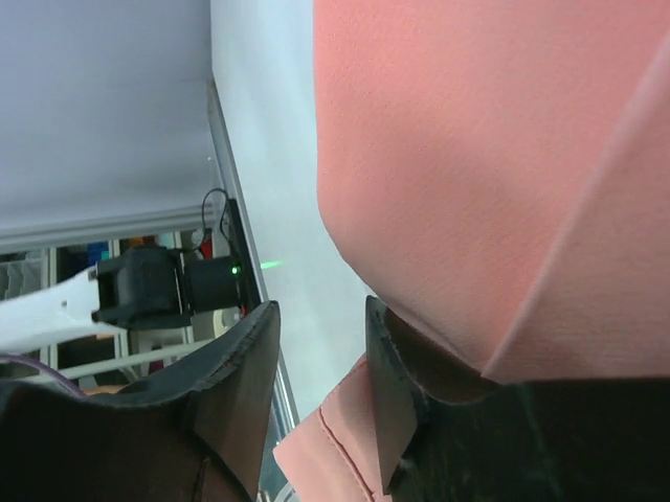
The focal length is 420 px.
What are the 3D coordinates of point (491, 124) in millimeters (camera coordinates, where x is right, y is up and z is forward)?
(39, 30, 103)

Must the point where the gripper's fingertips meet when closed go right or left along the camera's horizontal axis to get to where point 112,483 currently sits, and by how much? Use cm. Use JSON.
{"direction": "left", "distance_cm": 2.0}

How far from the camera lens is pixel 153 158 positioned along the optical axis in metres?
0.72

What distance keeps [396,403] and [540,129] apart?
6.7 cm

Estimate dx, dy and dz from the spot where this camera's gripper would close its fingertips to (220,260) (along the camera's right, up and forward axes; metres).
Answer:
(-0.123, 0.006, 0.325)

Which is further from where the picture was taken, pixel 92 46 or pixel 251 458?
pixel 92 46

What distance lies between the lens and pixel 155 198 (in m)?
0.78

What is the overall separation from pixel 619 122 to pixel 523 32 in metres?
0.03

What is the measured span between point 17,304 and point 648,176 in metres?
0.49

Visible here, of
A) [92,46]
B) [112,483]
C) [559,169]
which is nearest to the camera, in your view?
[112,483]

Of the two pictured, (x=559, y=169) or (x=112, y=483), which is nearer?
(x=112, y=483)

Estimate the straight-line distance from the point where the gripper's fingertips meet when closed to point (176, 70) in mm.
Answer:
576

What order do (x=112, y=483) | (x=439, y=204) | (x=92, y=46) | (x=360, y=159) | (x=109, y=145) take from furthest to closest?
(x=109, y=145)
(x=92, y=46)
(x=360, y=159)
(x=439, y=204)
(x=112, y=483)

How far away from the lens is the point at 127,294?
414mm

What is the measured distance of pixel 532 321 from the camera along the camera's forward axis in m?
0.10

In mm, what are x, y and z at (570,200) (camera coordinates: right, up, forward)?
(51, 10, 90)

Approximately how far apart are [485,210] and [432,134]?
0.090 feet

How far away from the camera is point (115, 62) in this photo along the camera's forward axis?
0.57m

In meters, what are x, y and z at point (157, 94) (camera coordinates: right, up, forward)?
(-0.262, 0.229, 0.626)

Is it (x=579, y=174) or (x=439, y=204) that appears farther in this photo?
(x=439, y=204)

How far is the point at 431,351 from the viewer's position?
9.5 centimetres

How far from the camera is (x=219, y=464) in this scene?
7.5 centimetres

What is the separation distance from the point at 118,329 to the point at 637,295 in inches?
17.63

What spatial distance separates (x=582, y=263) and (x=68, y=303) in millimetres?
444

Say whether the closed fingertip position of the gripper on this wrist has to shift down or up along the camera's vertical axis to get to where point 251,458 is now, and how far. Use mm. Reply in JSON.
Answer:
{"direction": "down", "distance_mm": 31}

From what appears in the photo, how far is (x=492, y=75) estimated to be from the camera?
0.10m

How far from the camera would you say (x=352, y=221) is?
0.16 meters
